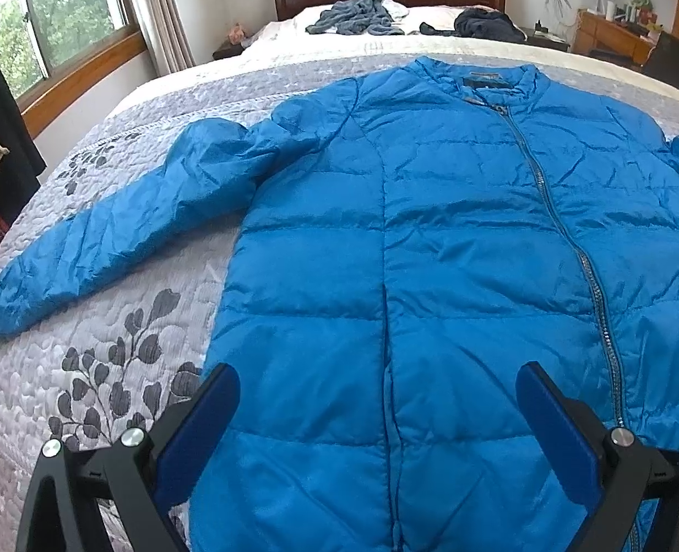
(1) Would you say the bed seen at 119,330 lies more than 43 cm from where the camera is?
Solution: No
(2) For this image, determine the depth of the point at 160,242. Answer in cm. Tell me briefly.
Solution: Maybe 24.3 cm.
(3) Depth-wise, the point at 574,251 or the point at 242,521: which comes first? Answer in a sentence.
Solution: The point at 242,521 is in front.
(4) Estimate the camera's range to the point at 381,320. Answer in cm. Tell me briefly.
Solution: 17.3 cm.
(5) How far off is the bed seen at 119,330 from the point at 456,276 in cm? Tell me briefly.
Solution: Looks like 24.0 cm.
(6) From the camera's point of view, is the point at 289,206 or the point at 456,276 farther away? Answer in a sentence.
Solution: The point at 289,206 is more distant.
